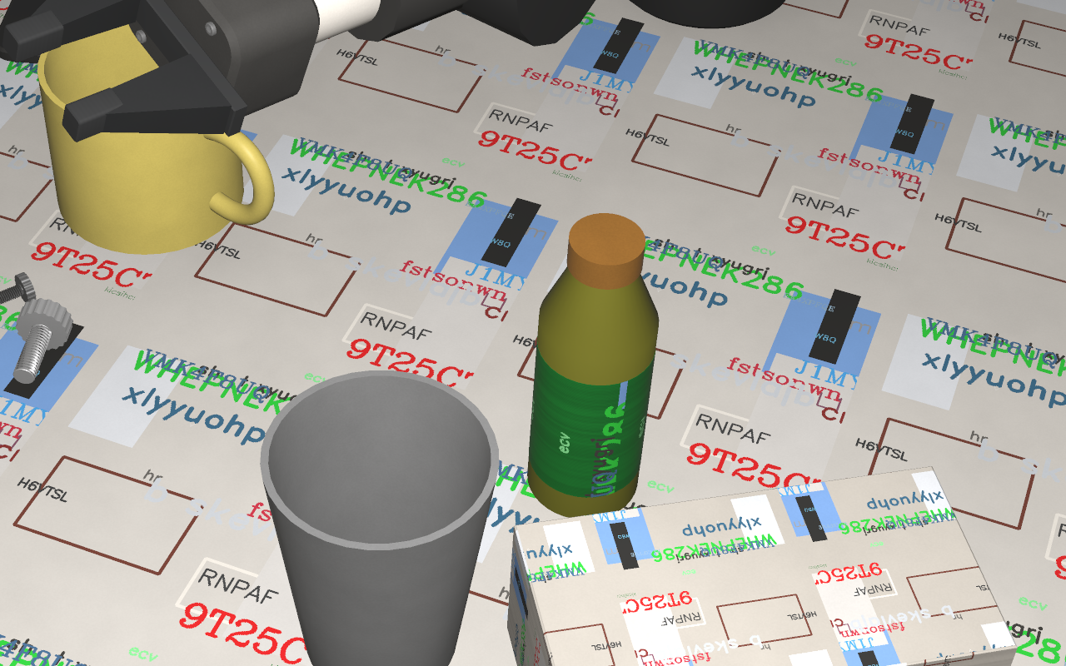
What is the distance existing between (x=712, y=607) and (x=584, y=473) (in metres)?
0.111

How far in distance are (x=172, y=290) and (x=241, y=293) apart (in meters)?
0.032

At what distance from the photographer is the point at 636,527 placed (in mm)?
779

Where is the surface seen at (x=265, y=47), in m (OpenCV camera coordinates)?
(-0.095, -0.102, 0.714)

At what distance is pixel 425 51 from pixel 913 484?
1.369ft

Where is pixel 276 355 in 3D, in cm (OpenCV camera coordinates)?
(-11.8, 1.1, 92.6)

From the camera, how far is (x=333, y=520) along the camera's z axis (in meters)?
0.805

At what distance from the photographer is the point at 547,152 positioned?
40.83 inches

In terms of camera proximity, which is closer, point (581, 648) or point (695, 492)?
point (581, 648)

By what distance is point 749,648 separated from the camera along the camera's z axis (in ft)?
2.431

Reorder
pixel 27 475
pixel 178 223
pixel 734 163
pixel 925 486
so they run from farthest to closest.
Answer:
pixel 734 163 → pixel 178 223 → pixel 27 475 → pixel 925 486

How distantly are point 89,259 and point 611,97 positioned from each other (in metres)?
0.290

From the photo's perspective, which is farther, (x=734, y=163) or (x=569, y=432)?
(x=734, y=163)

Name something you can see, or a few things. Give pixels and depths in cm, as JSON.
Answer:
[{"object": "cup", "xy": [380, 491], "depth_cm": 80.5}, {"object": "bolt", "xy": [40, 335], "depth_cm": 90.6}]

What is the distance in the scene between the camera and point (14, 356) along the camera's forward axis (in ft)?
3.010

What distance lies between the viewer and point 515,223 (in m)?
0.998

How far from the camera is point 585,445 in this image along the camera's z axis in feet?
2.731

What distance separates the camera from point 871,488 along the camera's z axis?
2.620ft
